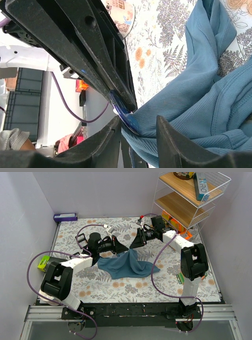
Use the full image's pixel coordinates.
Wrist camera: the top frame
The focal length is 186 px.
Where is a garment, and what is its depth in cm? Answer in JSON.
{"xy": [234, 84], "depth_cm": 22.3}
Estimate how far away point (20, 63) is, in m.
0.444
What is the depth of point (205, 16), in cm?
28.7
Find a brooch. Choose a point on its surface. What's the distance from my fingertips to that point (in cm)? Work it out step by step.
Where the fingertips would meet: pixel (138, 119), depth ~ 14.9 cm
Brooch: pixel (127, 115), depth ~ 15.0 cm
Forward = object depth - fingertip depth = 15.0 - 14.9 = 0.1 cm
Right of the fingertips ~ -0.9 cm
Down from the fingertips ~ -0.2 cm
Straight-line distance = sqrt(forward**2 + right**2 + down**2) = sqrt(0.1**2 + (-0.9)**2 + (-0.2)**2) = 0.9 cm
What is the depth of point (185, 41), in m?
0.373
